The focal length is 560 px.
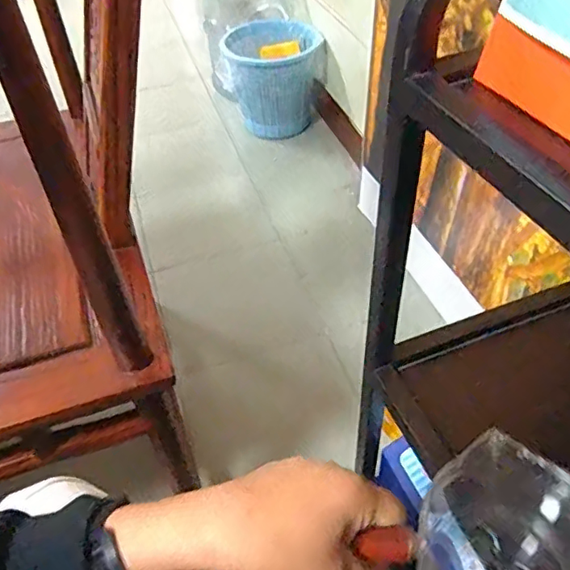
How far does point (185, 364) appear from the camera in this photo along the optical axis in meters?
1.152

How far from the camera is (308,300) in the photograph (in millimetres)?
1315

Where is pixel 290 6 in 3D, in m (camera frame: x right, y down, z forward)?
(0.016, -0.828, 1.667)

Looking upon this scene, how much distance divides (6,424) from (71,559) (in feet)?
0.809

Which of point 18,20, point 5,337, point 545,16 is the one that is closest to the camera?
point 545,16

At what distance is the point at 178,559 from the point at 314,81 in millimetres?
1439

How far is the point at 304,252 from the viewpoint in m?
1.369

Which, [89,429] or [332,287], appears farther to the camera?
[332,287]

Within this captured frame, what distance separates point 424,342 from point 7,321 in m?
0.422

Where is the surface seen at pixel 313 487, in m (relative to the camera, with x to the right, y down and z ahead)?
(0.016, 0.113, 0.313)

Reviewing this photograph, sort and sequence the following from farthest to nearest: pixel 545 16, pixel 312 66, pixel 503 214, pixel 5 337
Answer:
pixel 312 66, pixel 503 214, pixel 5 337, pixel 545 16

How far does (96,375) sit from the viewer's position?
1.707 ft

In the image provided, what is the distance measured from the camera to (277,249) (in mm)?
1382

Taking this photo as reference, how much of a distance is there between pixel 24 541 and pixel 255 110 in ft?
4.726

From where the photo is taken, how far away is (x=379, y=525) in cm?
32.9

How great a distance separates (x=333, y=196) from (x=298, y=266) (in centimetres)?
19.5

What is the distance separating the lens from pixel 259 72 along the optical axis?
5.052 feet

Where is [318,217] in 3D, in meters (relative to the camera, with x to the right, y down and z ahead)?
(0.083, -0.167, 1.388)

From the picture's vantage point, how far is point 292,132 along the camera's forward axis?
5.390 feet

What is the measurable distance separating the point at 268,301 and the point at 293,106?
1.999 ft

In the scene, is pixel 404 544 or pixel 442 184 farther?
pixel 442 184

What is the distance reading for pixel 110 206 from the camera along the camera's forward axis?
59.8cm

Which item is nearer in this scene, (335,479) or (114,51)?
(335,479)
